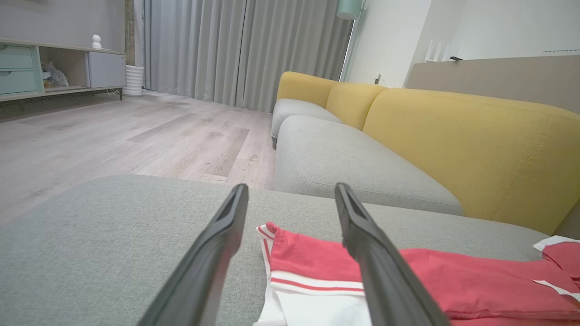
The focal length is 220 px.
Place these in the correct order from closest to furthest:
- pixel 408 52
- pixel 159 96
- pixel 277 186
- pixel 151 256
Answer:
pixel 151 256
pixel 277 186
pixel 408 52
pixel 159 96

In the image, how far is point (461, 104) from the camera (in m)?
0.848

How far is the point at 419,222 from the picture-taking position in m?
0.409

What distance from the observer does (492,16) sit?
1.306m

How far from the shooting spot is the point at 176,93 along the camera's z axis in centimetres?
337.5

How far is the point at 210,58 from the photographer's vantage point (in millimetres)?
3225

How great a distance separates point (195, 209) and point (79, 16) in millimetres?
2956

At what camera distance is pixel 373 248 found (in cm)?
7.0

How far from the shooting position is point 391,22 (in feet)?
6.842

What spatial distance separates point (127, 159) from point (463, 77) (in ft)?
6.287

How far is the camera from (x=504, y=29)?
4.018 feet

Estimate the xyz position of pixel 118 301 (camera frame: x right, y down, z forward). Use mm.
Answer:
(-145, 110, 181)

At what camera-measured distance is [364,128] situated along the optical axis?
162.5cm

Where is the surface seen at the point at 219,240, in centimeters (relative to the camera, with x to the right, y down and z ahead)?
(-2.3, 2.2, 7.3)

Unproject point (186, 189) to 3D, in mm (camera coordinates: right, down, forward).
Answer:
(-179, 29, 383)

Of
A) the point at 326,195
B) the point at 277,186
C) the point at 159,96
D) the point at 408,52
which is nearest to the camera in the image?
the point at 326,195

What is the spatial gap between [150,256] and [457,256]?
383 millimetres

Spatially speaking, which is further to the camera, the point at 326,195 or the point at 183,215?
the point at 326,195

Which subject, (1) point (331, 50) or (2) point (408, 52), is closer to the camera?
(2) point (408, 52)

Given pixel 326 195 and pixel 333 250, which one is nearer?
pixel 333 250

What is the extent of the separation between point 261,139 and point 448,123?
1.497 metres

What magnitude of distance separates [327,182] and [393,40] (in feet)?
6.744

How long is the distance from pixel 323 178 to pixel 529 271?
429 millimetres
